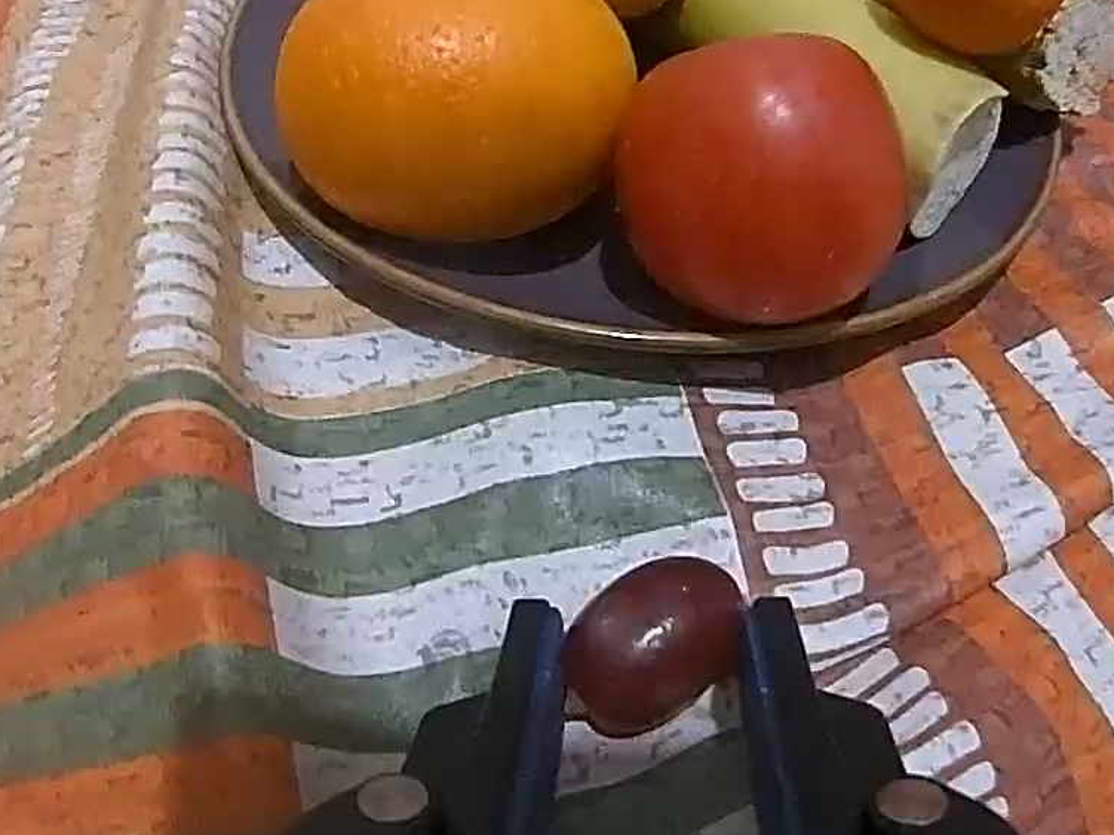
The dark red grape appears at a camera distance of 11 cm.
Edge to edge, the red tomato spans 5 cm.
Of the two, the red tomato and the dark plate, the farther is the dark plate.
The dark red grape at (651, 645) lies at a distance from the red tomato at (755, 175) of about 7 cm.
